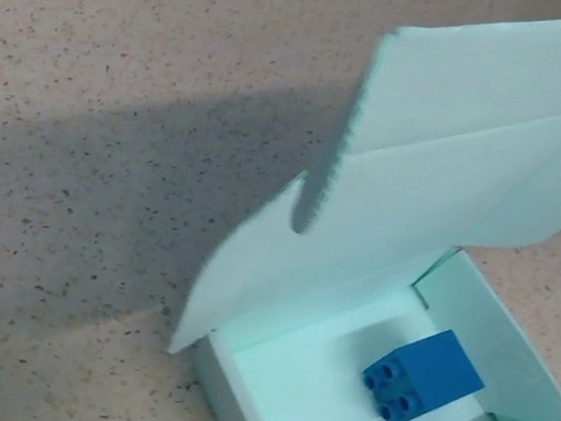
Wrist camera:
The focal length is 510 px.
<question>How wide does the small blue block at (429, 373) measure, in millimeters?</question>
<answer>Around 31 millimeters across.</answer>
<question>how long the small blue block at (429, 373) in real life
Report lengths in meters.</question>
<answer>0.049 meters end to end.</answer>
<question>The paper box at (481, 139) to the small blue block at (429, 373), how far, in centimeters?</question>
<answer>I'd say 12.4 centimeters.</answer>
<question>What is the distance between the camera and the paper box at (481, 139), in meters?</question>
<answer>0.156 meters or so.</answer>
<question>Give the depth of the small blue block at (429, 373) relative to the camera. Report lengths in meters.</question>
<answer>0.240 meters from the camera.</answer>
